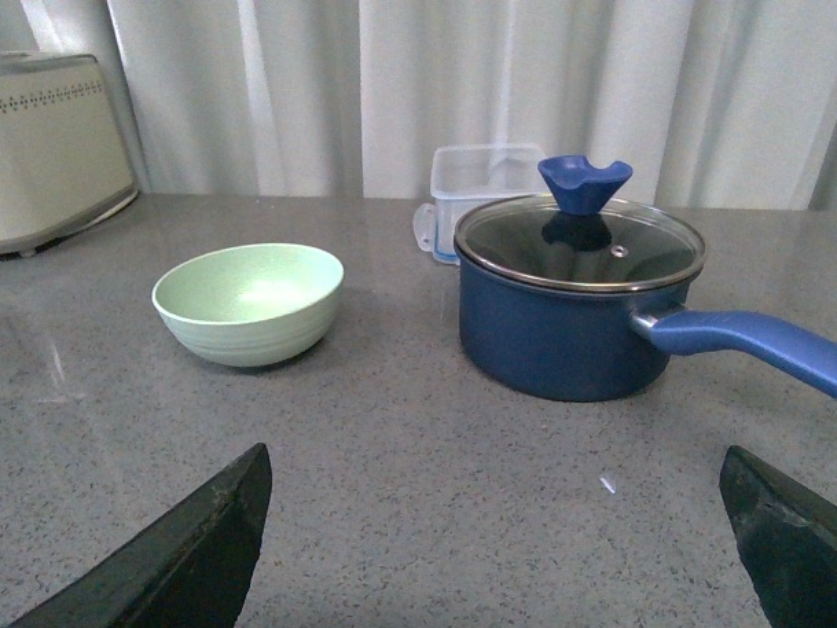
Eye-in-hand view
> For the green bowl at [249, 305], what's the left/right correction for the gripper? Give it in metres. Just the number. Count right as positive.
-0.166
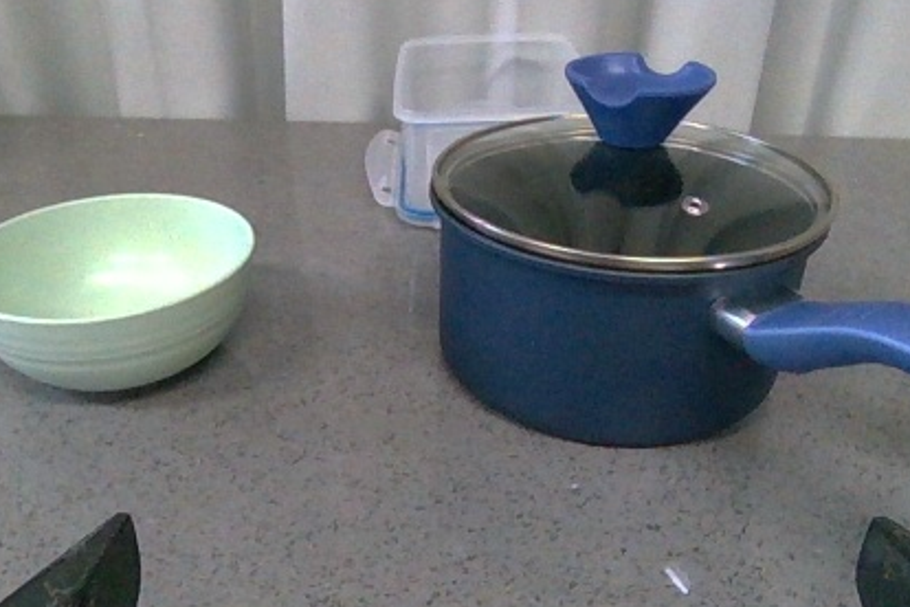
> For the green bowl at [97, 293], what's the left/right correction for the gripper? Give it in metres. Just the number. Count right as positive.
-0.169
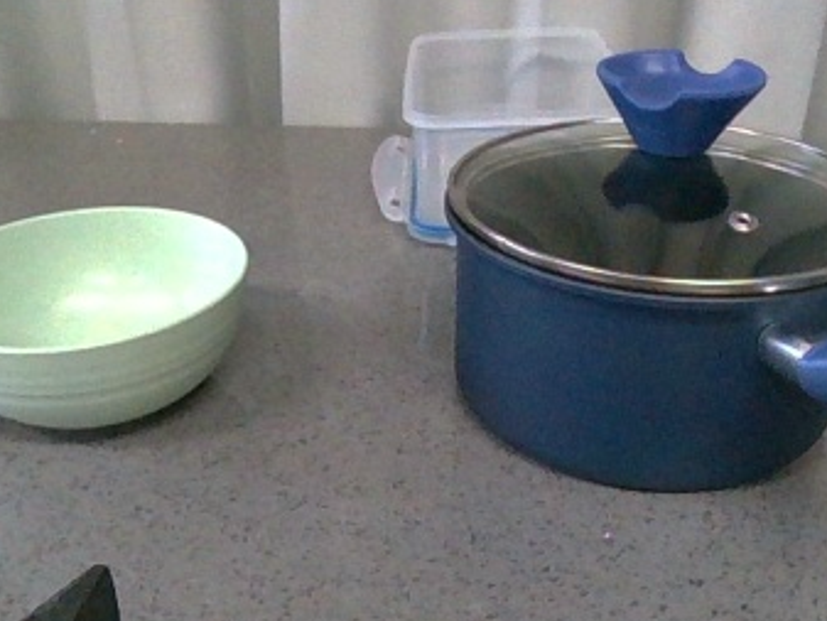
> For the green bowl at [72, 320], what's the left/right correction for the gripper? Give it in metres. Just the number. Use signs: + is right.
-0.168
